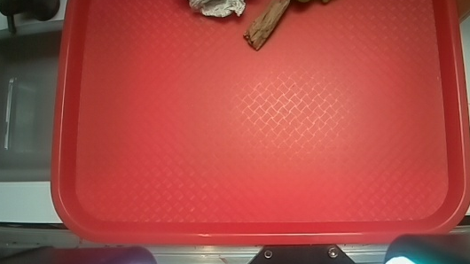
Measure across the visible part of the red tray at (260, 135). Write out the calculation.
Physical span ≈ 41.5 cm
Edge pixels: (57, 100), (466, 96)
Span in pixels = √((466 - 57)² + (100 - 96)²) = 409 px
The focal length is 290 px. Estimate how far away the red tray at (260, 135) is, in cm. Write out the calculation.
Depth = focal length × physical span / span in pixels = 290 × 41.5 / 409 = 29.4 cm
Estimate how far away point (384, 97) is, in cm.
29.2
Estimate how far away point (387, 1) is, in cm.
30.1
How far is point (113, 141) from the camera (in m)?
0.30
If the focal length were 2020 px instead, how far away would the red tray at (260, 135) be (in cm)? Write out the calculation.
Depth = focal length × physical span / span in pixels = 2020 × 41.5 / 409 = 205.0 cm
